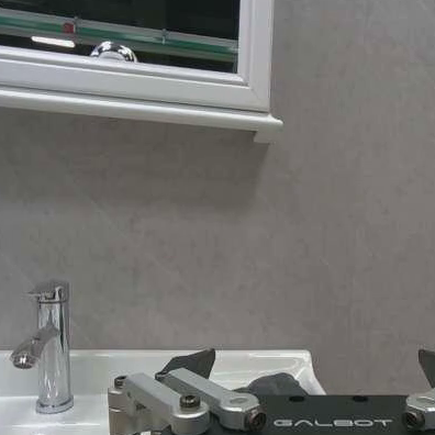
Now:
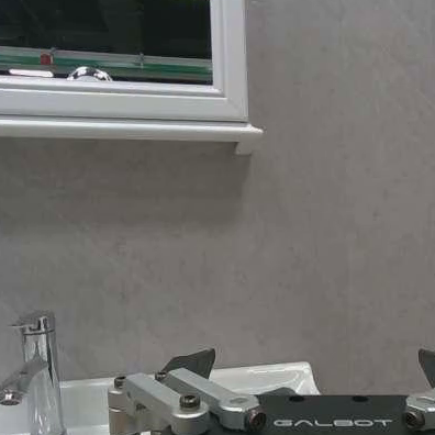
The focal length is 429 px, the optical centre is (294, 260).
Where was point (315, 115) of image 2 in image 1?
[334, 109]
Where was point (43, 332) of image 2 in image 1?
[57, 301]
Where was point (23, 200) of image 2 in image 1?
[45, 172]
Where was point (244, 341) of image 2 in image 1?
[248, 325]
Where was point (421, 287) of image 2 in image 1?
[424, 286]
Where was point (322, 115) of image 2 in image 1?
[341, 110]
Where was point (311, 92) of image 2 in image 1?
[332, 86]
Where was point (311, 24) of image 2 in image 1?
[337, 18]
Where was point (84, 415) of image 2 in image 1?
[89, 384]
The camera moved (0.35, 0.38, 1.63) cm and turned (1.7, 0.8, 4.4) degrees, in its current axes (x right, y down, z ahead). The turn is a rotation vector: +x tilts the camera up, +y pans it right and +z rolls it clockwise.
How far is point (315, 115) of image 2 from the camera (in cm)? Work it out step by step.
Same point in image 1: (334, 109)
Lens distortion: small
Corrected for the turn = (334, 109) rotated by (-1.7, -0.8, -4.4) degrees = (317, 121)
Parallax in y = 121 − 115 = 6 px, too small to triangulate
Depth ≈ 73.6 cm
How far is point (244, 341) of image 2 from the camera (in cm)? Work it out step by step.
Same point in image 1: (248, 325)
Lens distortion: small
Corrected for the turn = (248, 325) rotated by (-1.7, -0.8, -4.4) degrees = (247, 342)
Parallax in x = 247 − 244 = 3 px, too small to triangulate
Depth ≈ 72.6 cm
